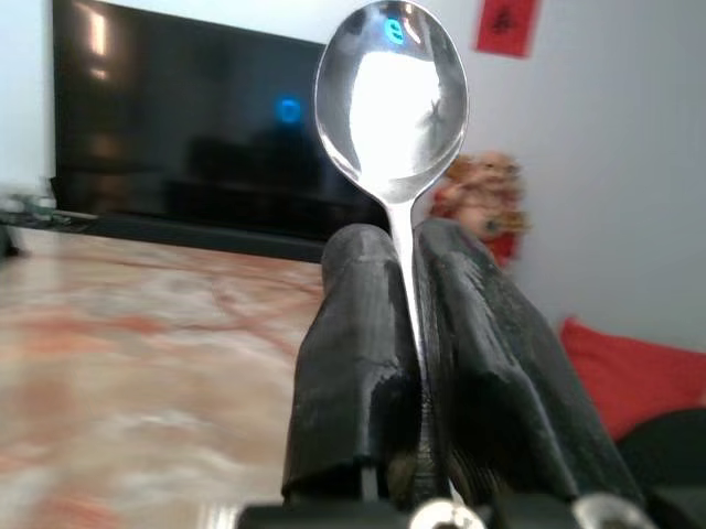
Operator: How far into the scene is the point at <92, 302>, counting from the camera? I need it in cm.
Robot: Around 55.7 centimetres
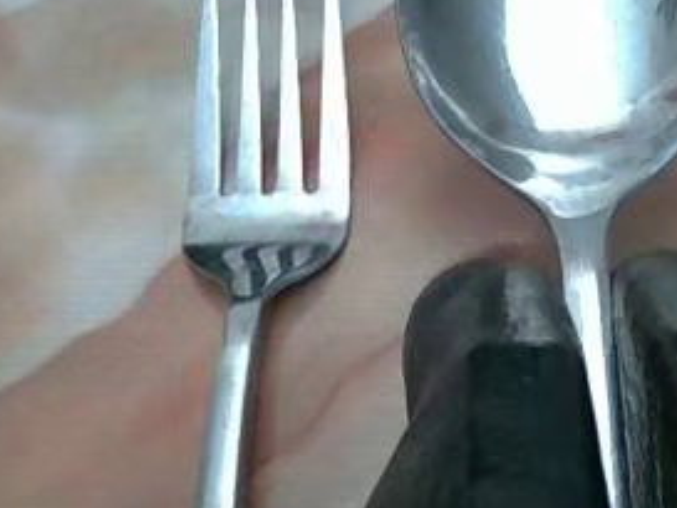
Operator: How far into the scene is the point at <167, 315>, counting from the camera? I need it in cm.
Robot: Around 14.2 centimetres
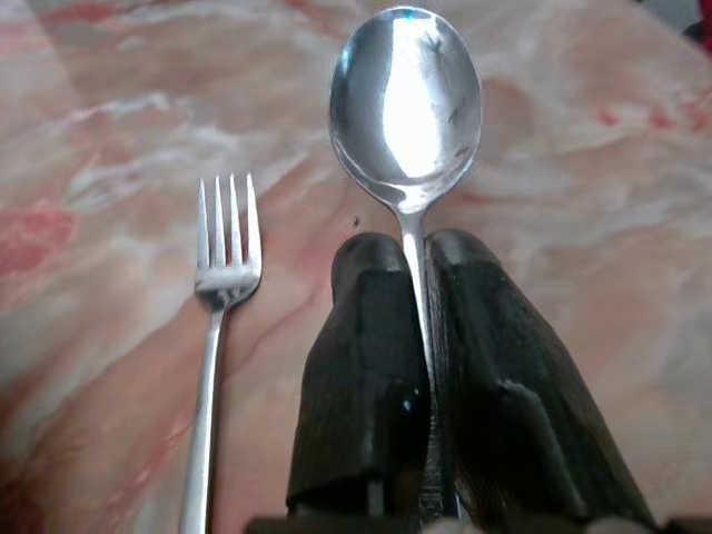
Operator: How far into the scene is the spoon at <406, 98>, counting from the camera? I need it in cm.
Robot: Around 11.7 centimetres
